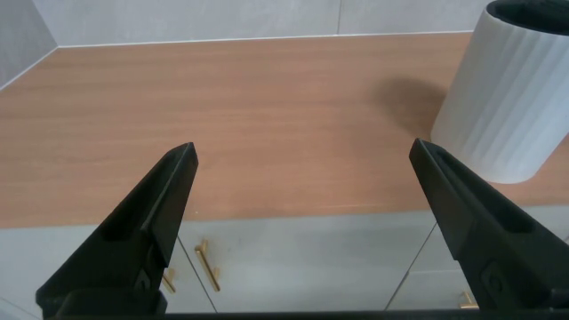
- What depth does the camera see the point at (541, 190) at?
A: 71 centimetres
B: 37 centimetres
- B
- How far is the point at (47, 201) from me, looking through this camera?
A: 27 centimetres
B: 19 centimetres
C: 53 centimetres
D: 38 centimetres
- D
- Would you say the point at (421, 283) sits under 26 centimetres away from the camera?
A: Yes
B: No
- B
